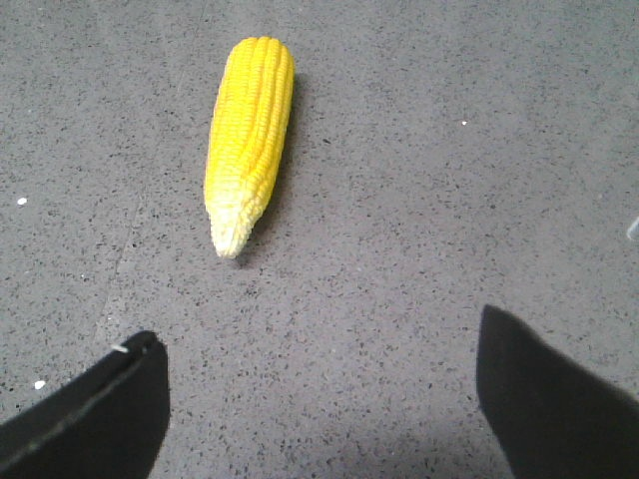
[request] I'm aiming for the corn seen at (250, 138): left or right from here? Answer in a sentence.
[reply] Relative to my fingers, the corn seen at (250, 138) is on my left.
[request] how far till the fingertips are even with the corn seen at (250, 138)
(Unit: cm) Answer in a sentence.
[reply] For the fingertips to be even with the corn seen at (250, 138), the arm must advance 20.7 cm.
